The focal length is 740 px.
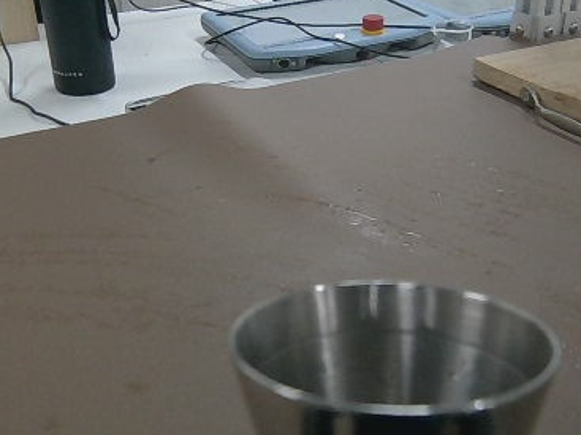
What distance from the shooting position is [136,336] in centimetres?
32.0

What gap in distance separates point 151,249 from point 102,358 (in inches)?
3.25

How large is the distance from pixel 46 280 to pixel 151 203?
3.25 inches

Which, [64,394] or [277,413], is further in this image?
[64,394]

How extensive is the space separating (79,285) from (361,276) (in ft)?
0.439

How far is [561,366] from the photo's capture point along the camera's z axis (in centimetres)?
29.7

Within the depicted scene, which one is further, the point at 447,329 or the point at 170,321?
the point at 170,321

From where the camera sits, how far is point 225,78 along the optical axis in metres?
0.912

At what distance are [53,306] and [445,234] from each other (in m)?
0.197

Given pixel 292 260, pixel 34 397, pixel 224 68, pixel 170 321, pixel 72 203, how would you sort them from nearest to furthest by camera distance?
1. pixel 34 397
2. pixel 170 321
3. pixel 292 260
4. pixel 72 203
5. pixel 224 68

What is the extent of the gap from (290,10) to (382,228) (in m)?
0.750

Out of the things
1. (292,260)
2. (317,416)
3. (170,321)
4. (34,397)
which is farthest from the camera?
(292,260)

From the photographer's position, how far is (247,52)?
0.919 m

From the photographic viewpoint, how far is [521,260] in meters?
0.363

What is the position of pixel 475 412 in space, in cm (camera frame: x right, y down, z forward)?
(3.7, 3.9, 14.9)

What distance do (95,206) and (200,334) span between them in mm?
136

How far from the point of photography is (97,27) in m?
0.843

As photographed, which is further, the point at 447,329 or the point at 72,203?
the point at 72,203

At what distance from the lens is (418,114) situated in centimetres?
52.7

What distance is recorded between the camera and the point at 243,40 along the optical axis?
0.948 meters

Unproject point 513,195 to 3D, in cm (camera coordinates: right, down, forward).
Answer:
(12.9, -1.3, 42.1)

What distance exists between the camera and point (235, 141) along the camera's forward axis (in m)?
0.490

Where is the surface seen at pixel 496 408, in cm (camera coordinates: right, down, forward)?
(4.3, 4.0, 15.3)
